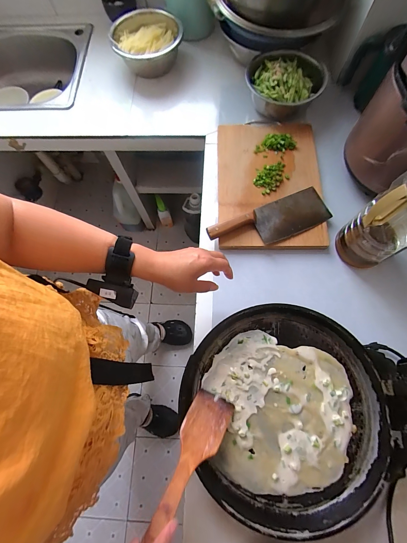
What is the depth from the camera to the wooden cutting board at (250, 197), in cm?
61.4
